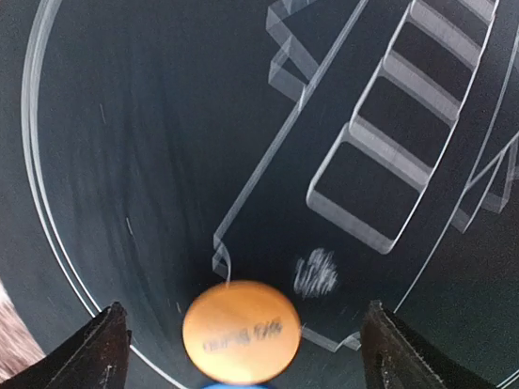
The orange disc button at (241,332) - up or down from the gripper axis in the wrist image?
down
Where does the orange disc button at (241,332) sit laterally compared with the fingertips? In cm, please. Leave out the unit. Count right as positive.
-0.2
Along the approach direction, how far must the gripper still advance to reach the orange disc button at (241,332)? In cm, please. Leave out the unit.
1.7
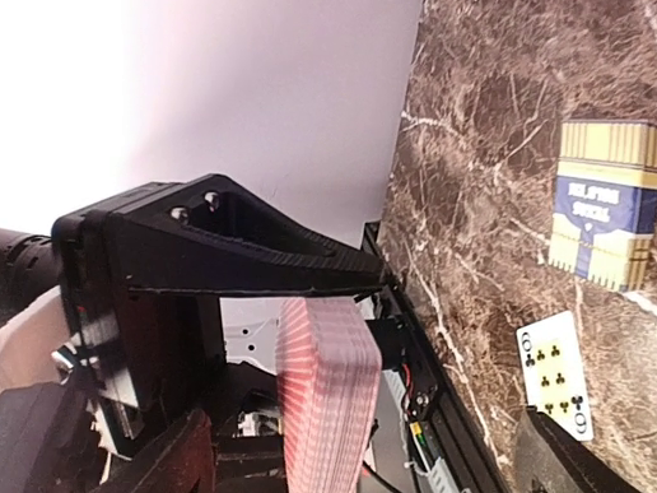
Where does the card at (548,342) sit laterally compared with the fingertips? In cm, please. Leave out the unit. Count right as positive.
12.8
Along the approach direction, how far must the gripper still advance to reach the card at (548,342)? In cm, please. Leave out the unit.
15.2
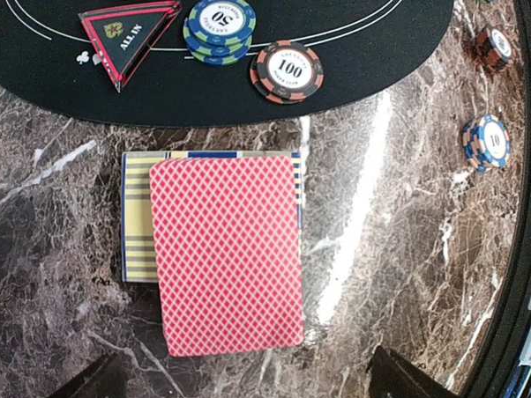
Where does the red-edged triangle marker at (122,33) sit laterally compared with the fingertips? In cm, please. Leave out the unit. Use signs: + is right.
-7.6
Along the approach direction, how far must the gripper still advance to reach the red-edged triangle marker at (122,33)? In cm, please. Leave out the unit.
12.3
